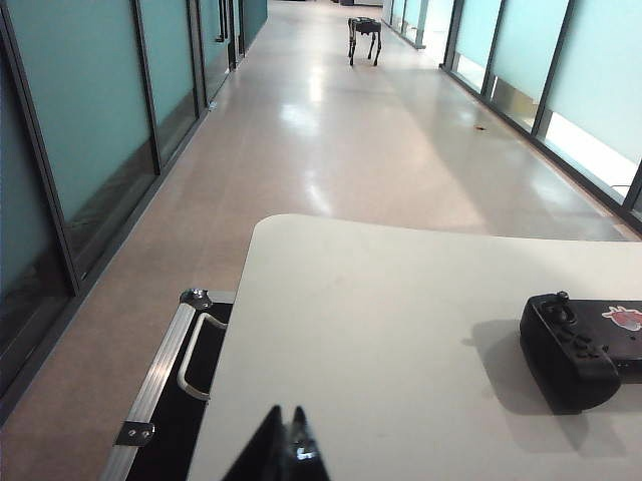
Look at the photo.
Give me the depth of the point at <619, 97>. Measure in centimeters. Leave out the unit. 233.3
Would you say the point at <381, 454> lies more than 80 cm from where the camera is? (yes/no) No
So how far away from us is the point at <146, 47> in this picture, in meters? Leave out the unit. 2.021
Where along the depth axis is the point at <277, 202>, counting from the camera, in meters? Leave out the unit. 2.177
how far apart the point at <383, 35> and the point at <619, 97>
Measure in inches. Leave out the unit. 186.6
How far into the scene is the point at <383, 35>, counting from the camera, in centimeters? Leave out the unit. 647.6
